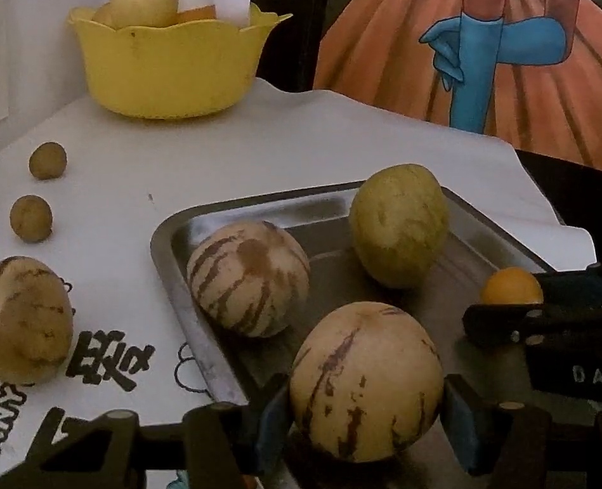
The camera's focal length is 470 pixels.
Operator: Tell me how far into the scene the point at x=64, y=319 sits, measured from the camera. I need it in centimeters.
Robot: 16.4 cm, roughly.
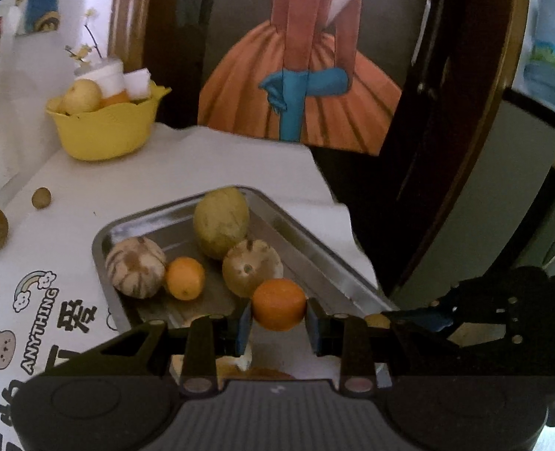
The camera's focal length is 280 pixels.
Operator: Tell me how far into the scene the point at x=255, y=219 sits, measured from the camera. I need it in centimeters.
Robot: 31.4 cm, roughly.
